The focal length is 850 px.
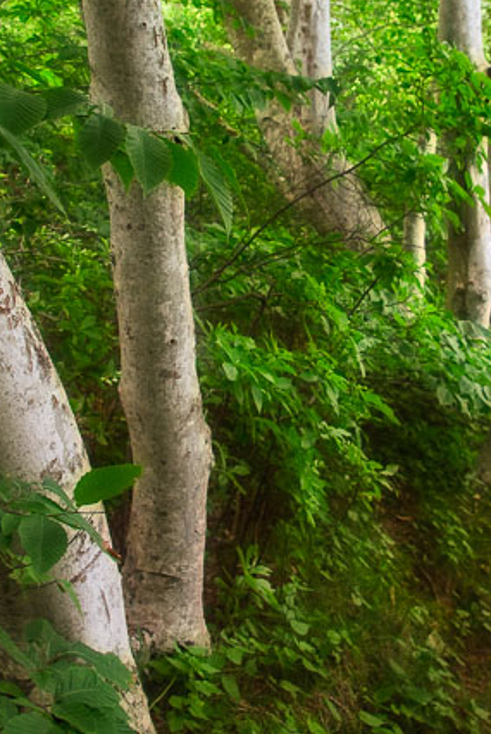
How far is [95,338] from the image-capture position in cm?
319

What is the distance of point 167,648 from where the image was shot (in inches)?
116

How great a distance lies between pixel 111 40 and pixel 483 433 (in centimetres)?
433

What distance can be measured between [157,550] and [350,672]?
1228 millimetres

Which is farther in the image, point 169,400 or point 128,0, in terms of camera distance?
point 169,400

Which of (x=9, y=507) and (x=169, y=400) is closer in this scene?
(x=9, y=507)

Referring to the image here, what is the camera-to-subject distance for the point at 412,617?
4.22 m

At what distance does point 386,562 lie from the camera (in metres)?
4.31

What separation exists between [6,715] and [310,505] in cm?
241

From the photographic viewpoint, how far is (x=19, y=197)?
354 centimetres

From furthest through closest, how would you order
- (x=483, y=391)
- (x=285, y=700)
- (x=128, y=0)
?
(x=483, y=391)
(x=285, y=700)
(x=128, y=0)

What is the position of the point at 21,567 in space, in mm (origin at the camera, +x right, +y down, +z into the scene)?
(-473, 415, 1919)

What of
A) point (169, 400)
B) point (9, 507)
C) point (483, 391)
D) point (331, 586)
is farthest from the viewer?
point (483, 391)

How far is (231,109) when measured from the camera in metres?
3.21

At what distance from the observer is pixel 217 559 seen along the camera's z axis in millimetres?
3510

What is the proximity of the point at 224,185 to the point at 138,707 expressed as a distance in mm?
1513

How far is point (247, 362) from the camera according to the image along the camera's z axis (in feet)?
9.18

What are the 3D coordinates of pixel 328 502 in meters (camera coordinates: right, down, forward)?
(0.40, 0.62, 4.17)

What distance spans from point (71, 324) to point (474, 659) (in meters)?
2.76

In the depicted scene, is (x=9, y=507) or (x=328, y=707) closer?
(x=9, y=507)

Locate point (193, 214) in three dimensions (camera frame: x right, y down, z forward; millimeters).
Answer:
(-247, -743, 4052)

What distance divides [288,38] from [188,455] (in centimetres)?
475

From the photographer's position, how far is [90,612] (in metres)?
2.15
